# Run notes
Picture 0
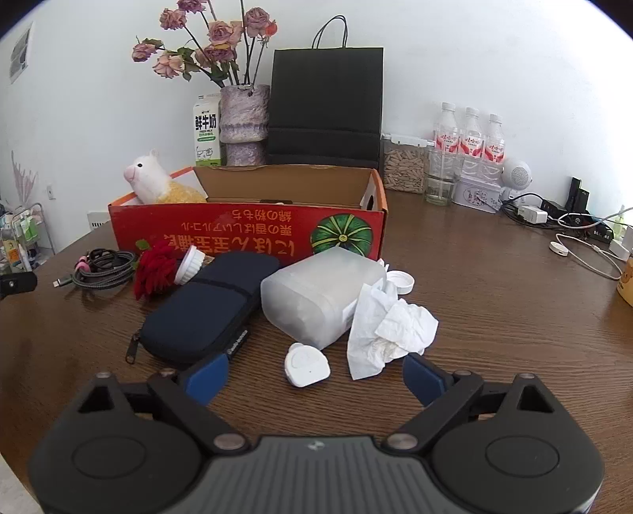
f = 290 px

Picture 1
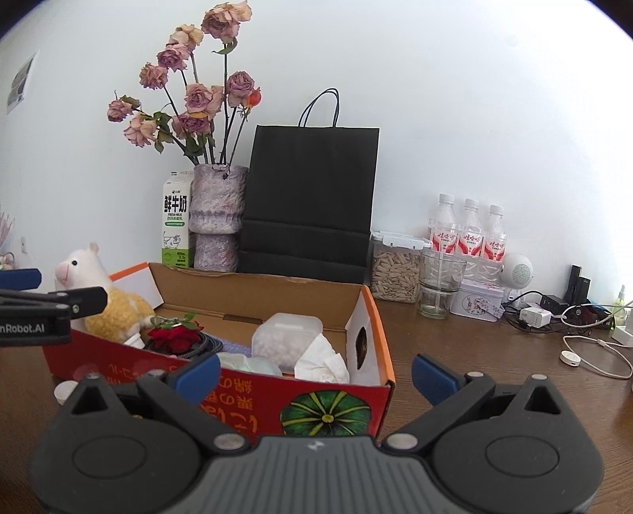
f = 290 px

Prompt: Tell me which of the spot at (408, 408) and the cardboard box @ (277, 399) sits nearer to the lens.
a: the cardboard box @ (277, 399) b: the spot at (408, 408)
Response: a: the cardboard box @ (277, 399)

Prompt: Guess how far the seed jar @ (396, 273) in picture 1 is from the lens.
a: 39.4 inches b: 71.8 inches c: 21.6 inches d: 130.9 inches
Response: c: 21.6 inches

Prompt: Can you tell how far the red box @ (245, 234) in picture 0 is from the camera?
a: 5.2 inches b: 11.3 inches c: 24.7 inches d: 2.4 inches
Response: b: 11.3 inches

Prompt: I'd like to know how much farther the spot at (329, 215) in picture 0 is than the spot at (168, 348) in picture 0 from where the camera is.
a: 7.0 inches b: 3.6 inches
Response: b: 3.6 inches

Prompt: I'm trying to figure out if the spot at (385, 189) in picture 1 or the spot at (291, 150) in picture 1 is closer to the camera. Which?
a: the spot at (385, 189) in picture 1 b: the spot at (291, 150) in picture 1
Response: b: the spot at (291, 150) in picture 1

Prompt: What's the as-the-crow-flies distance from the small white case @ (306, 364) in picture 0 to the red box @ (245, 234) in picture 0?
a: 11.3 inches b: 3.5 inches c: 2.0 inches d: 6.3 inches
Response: d: 6.3 inches

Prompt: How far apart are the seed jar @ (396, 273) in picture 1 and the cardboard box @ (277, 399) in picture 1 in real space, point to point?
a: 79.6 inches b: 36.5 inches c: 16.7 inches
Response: c: 16.7 inches

